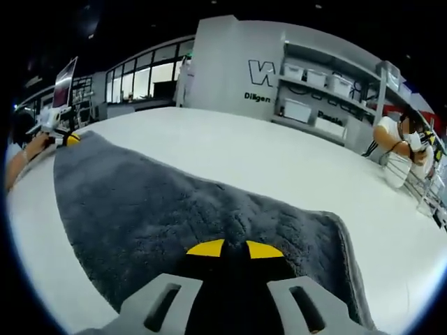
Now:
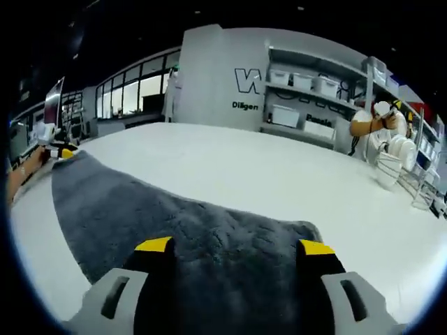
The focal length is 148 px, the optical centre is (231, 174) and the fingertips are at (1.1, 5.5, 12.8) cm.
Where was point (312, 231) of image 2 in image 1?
[336, 222]
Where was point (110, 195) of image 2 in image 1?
[114, 172]
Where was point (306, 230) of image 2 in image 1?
[329, 221]
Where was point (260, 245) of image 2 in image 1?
[285, 233]
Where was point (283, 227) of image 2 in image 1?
[306, 216]
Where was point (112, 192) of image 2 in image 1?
[117, 170]
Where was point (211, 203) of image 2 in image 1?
[230, 185]
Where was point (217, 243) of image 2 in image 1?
[240, 229]
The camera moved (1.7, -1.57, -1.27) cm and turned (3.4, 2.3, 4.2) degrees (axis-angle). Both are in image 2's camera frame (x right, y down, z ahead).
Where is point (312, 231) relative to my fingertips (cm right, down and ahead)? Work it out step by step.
In image 1: (336, 222)
Lens distortion: too large to triangulate
Estimated depth ~ 15.7 cm
Right of the camera ~ 10.1 cm
Down from the camera ~ 7.2 cm
Offset = (right, down, depth) - fingertips = (10.1, 7.2, 15.7) - (1.1, 5.5, 12.8) = (9.0, 1.7, 2.9) cm
Between the fingers? no
